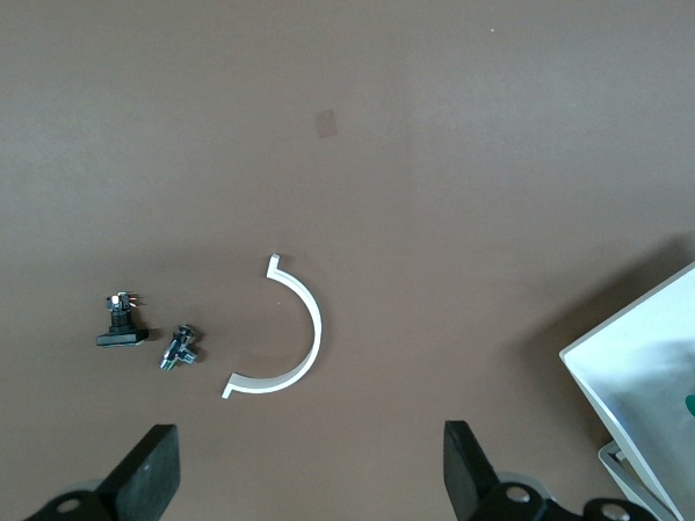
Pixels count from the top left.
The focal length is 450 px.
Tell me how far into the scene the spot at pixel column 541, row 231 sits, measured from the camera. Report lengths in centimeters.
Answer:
55.5 cm
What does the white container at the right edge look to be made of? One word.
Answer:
plastic
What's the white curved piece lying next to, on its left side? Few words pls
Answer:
two small dark parts
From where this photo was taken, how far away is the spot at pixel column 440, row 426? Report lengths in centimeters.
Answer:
60.6 cm
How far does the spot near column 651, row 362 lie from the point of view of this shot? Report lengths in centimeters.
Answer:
57.2 cm
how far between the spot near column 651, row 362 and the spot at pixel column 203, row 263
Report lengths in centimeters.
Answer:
58.0 cm
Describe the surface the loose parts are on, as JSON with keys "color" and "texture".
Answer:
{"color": "brownish grey", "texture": "smooth"}
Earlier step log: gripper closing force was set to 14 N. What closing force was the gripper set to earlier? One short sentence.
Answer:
The gripper closing force was set to 14 N.
